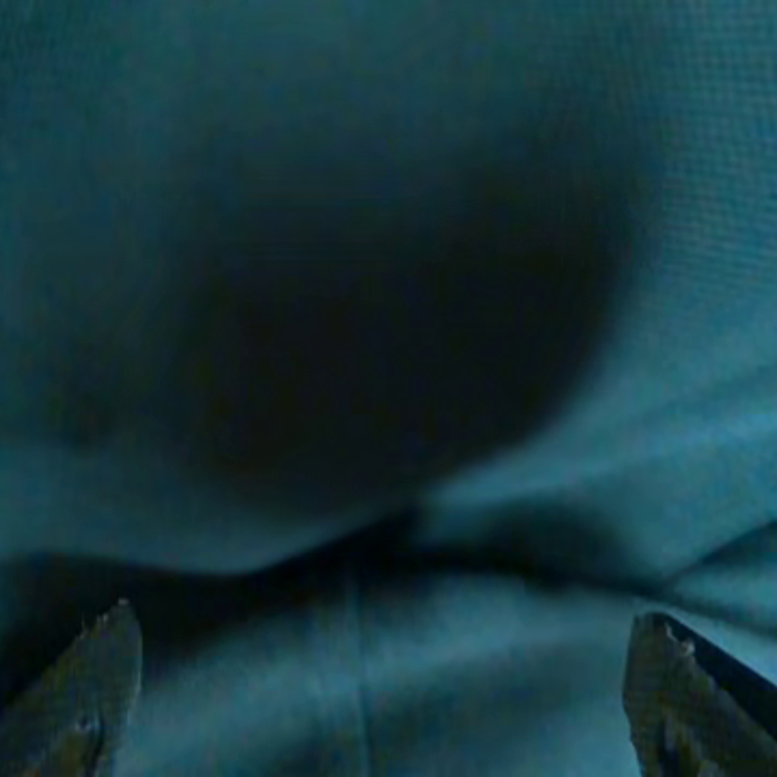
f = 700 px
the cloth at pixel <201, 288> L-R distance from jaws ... left: 31 mm
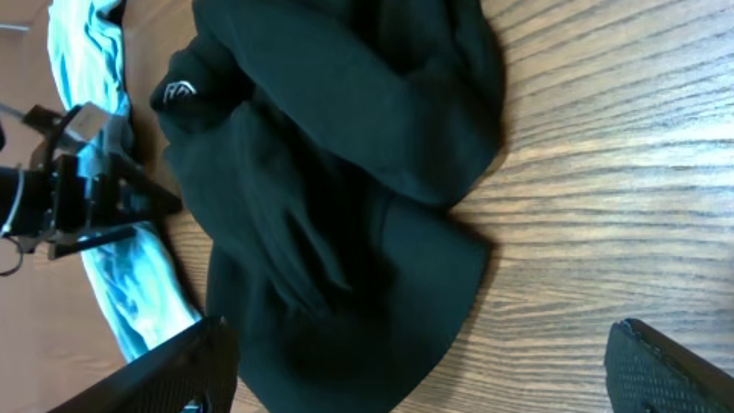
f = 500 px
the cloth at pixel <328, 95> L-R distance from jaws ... left: 42 mm
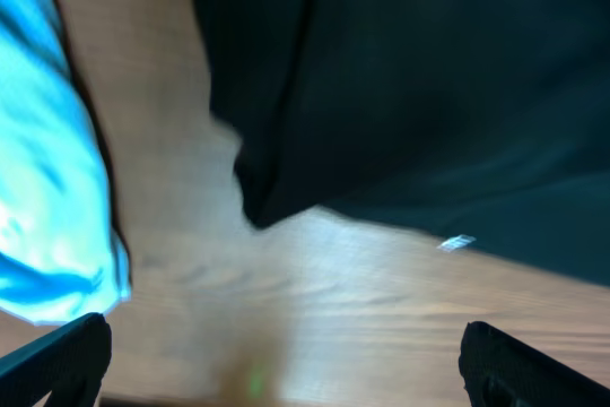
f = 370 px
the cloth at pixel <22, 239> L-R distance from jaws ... left: 160 mm
